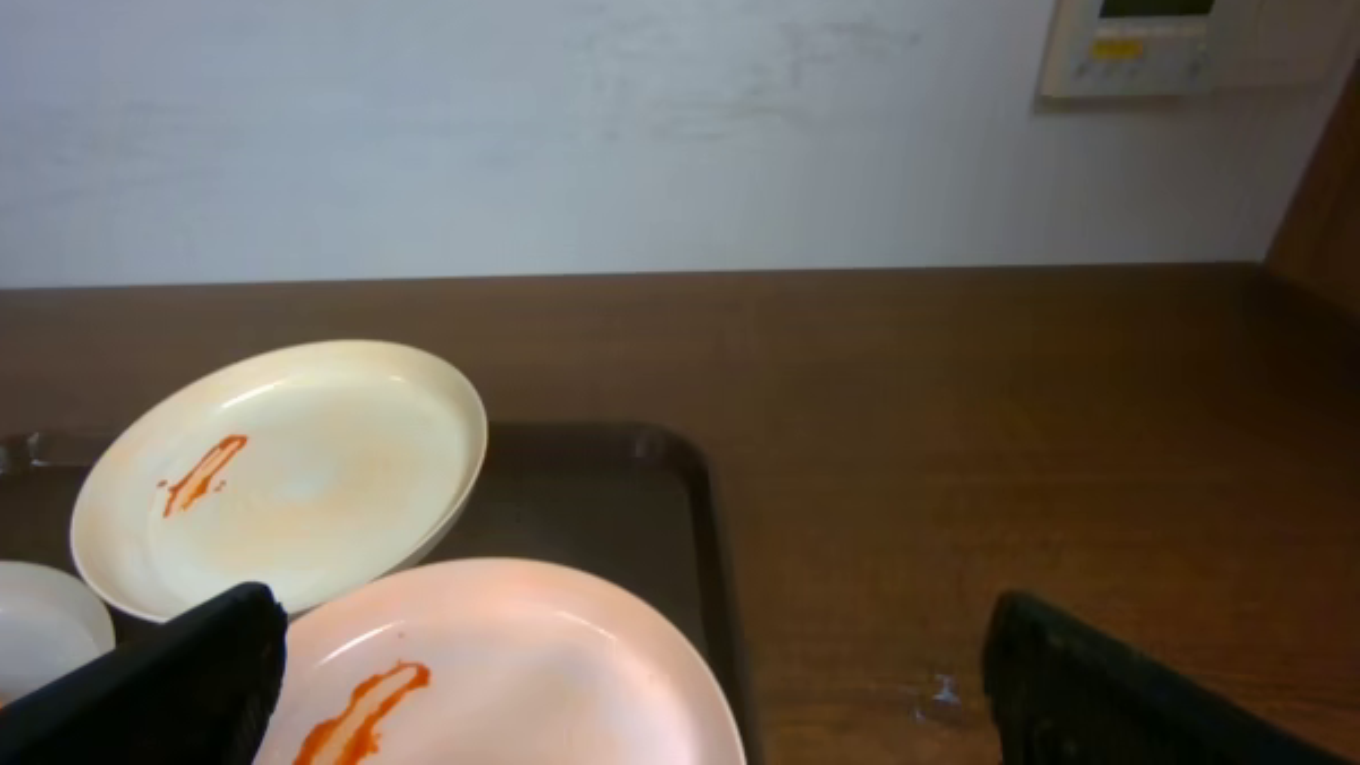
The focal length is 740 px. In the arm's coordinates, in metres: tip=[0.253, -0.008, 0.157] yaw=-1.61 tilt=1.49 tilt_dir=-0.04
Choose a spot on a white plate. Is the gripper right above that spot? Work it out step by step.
White plate: pixel (286, 480)
Going straight down, the gripper lands: below the image
Error right in the image ~ -0.177 m
Error up in the image ~ 0.222 m
Image right, in the arm's axes = (cos(yaw), sin(yaw)) = (cos(-1.61), sin(-1.61)) = (-0.039, -0.999)
Image up, in the arm's axes = (-sin(yaw), cos(yaw)) = (0.999, -0.039)
Move = error right * image right + error up * image up = -0.177 * (-0.039, -0.999) + 0.222 * (0.999, -0.039) = (0.229, 0.168) m
New position = tip + move = (0.253, -0.008) + (0.229, 0.168) = (0.482, 0.160) m
Length of the move = sqrt(0.229**2 + 0.168**2) = 0.284 m
Lined up (within 0.02 m)? 0.284 >= 0.02, so no
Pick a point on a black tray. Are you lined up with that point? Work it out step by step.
Black tray: pixel (594, 501)
Going straight down, the gripper lands: below the image
Error right in the image ~ -0.023 m
Error up in the image ~ 0.221 m
Image right, in the arm's axes = (cos(yaw), sin(yaw)) = (cos(-1.61), sin(-1.61)) = (-0.039, -0.999)
Image up, in the arm's axes = (-sin(yaw), cos(yaw)) = (0.999, -0.039)
Move = error right * image right + error up * image up = -0.023 * (-0.039, -0.999) + 0.221 * (0.999, -0.039) = (0.222, 0.014) m
New position = tip + move = (0.253, -0.008) + (0.222, 0.014) = (0.475, 0.006) m
Length of the move = sqrt(0.222**2 + 0.014**2) = 0.222 m
Lined up (within 0.02 m)? 0.222 >= 0.02, so no
